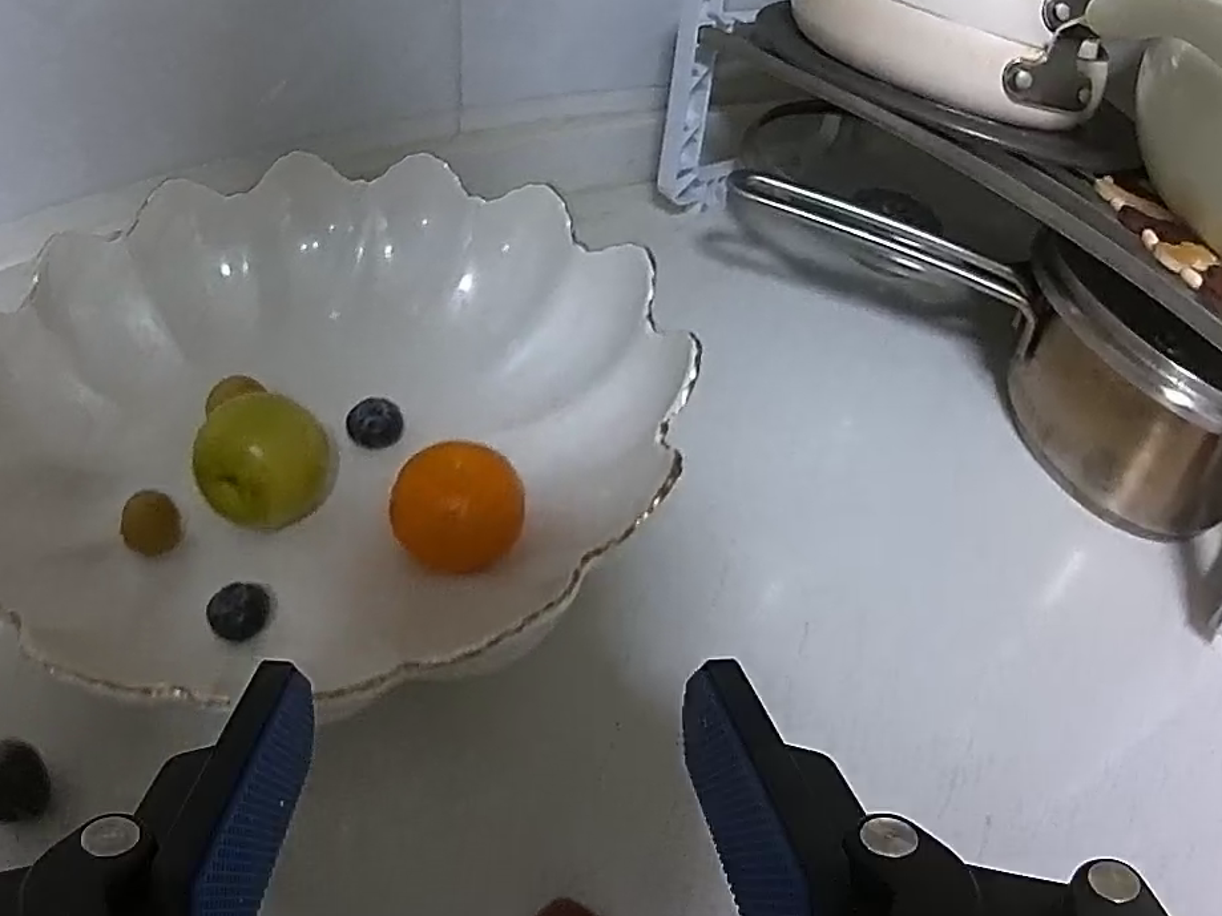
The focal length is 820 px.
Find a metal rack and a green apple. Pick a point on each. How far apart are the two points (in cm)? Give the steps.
Metal rack: pixel (1085, 181), depth ~ 28.3 cm
Green apple: pixel (263, 460), depth ~ 26.6 cm
Offset in the image plane ~ 36.3 cm
Depth offset = 28.3 - 26.6 = 1.7 cm
Straight-line distance = sqrt(offset in the image plane**2 + depth offset**2) = sqrt(36.3**2 + 1.7**2) = 36.3 cm
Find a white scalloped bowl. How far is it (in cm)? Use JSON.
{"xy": [48, 394], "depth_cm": 30.7}
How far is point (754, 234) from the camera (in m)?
0.47
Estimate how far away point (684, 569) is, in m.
0.29
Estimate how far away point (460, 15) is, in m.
0.40
